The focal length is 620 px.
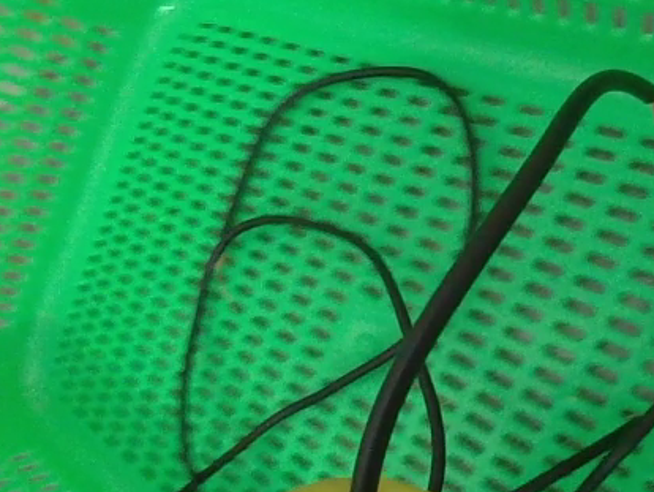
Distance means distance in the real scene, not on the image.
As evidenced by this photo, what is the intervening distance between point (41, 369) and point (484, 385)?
0.196m

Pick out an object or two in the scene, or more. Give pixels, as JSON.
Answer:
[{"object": "black cable", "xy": [473, 250]}]

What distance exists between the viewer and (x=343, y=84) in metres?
0.209

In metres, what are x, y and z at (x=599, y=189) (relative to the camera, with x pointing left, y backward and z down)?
(-0.072, -0.159, -0.015)

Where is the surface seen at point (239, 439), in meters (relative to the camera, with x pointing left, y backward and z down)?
(0.029, -0.208, 0.065)

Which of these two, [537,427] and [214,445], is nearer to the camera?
[537,427]

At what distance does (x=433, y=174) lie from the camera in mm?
185

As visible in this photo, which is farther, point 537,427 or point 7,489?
point 7,489

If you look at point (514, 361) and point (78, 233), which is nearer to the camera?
point (514, 361)

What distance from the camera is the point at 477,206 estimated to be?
0.174m

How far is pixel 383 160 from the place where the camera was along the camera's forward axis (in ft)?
0.641

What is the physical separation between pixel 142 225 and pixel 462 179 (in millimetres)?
133

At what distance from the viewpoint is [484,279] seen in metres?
0.171

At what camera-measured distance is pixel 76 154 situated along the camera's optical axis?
26.6 cm

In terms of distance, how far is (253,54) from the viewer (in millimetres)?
234

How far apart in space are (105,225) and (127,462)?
0.096 m

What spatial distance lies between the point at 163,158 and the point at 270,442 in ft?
0.391

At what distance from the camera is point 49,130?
0.847ft
